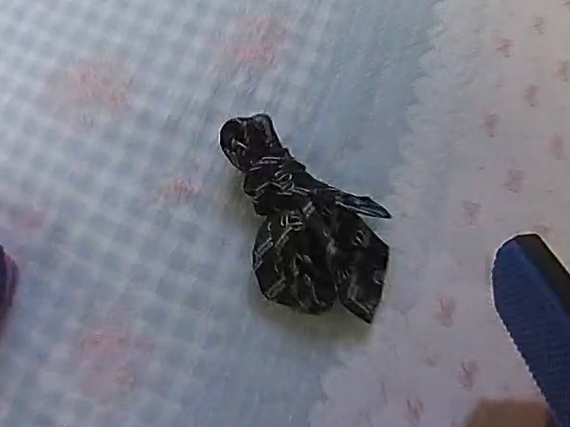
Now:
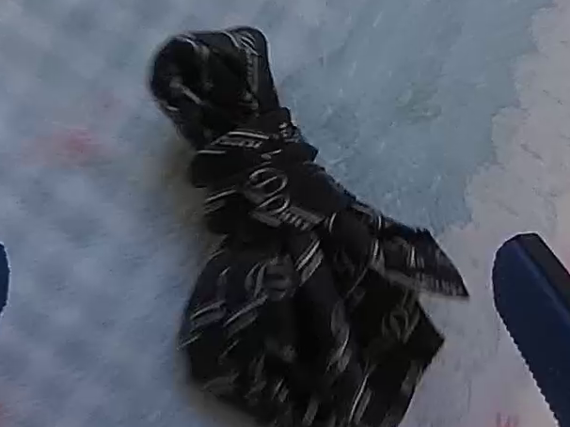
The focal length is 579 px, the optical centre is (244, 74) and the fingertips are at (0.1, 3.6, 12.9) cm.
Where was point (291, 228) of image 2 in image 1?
[297, 195]
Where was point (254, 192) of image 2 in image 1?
[276, 182]
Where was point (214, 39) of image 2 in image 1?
[247, 119]
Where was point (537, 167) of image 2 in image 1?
[429, 161]
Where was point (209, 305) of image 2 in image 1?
[263, 243]
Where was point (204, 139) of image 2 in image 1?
[250, 164]
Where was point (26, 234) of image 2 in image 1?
[159, 240]
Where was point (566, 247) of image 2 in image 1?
[457, 201]
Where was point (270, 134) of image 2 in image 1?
[280, 157]
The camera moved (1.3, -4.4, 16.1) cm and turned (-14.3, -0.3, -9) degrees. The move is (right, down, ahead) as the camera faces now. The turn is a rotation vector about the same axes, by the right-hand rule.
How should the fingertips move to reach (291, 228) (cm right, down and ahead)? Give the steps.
Same point in image 1: (297, 195)
Lens distortion: small
Corrected for the turn = (297, 195) rotated by (14.3, 0.3, 9) degrees = (291, 56)
Shift in y = 56 - 228 = -172 px
Pixels from centre = 56 - 74 = -18 px
Depth = (focal length × move down - pixels from centre × move ahead) / shift = (579 × (-4.4) - (-18) × 16.1) / (-172) = (-2547.6 - (-289.8)) / (-172) = -2257.8 / (-172) = 13.1 cm
Right of the camera = (x - centre x) × depth / focal length = (291 - 244) × 13.1 / 579 = 1.1 cm
Down from the camera = (y - centre y) × depth / focal length = (228 - 74) × 13.1 / 579 = 3.5 cm
From the fingertips = (right, down, depth) - fingertips = (1.1, 3.5, 13.1) - (0.1, 3.6, 12.9) = (1.0, -0.1, 0.2) cm
Between the fingers? yes
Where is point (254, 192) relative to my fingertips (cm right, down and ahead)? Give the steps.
Same point in image 1: (276, 182)
Lens distortion: small
Corrected for the turn = (276, 182) rotated by (14.3, 0.3, 9) degrees = (273, 41)
Shift in y = 41 - 192 = -151 px
Pixels from centre = 41 - 74 = -33 px
Depth = (focal length × move down - pixels from centre × move ahead) / shift = (579 × (-4.4) - (-33) × 16.1) / (-151) = (-2547.6 - (-531.3)) / (-151) = -2016.3 / (-151) = 13.4 cm
Right of the camera = (x - centre x) × depth / focal length = (254 - 244) × 13.4 / 579 = 0.2 cm
Down from the camera = (y - centre y) × depth / focal length = (192 - 74) × 13.4 / 579 = 2.7 cm
From the fingertips = (right, down, depth) - fingertips = (0.2, 2.7, 13.4) - (0.1, 3.6, 12.9) = (0.1, -0.9, 0.5) cm
Between the fingers? maybe
